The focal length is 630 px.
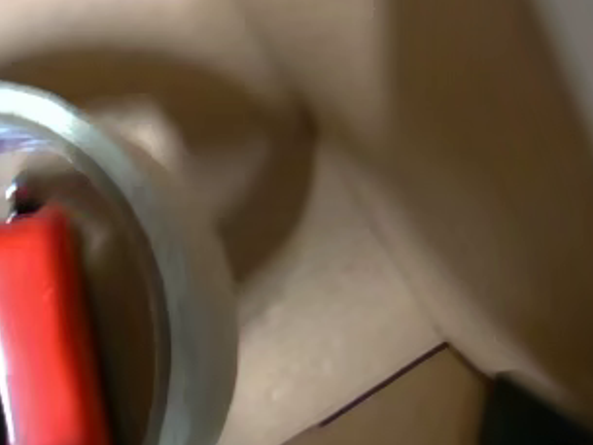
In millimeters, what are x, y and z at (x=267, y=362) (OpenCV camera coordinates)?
(-8, 37, 168)

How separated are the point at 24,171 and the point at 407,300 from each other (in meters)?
0.102

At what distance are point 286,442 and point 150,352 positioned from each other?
49 mm

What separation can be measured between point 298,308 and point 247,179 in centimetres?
3.7

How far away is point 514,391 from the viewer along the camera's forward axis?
88mm

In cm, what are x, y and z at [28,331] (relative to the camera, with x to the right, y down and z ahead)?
(-4.9, 2.0, 11.2)

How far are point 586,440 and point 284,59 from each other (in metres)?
0.096

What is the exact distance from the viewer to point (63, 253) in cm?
11.6

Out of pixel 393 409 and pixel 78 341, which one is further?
pixel 393 409

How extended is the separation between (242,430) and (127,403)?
0.034 meters

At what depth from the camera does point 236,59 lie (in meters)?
0.142

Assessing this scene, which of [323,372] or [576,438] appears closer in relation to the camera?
[576,438]

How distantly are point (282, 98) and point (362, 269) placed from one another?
5.0 centimetres

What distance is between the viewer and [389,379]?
0.585 ft

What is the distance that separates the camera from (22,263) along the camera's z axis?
4.36 inches

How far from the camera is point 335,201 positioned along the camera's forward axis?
0.159 meters

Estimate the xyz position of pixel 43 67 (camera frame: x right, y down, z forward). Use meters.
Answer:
(-0.056, -0.034, 0.133)

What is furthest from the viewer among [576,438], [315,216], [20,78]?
[315,216]

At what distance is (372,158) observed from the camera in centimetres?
13.6

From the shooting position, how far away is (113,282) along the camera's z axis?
5.82 inches

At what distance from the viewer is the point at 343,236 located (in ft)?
0.533

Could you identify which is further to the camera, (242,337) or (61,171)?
(242,337)

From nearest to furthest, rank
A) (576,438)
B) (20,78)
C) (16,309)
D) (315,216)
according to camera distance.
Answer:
1. (576,438)
2. (16,309)
3. (20,78)
4. (315,216)
